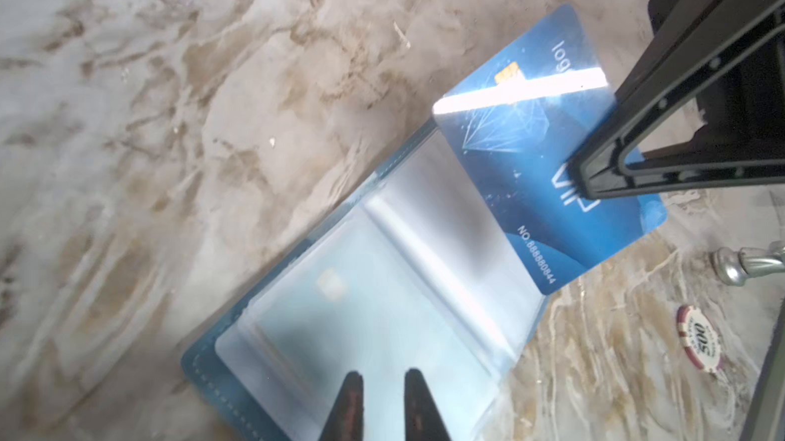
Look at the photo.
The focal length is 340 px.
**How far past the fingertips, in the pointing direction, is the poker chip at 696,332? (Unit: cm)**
10.1 cm along the approach axis.

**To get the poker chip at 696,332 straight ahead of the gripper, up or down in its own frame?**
It's down in the gripper's frame.

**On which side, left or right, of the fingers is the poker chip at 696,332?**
The poker chip at 696,332? right.

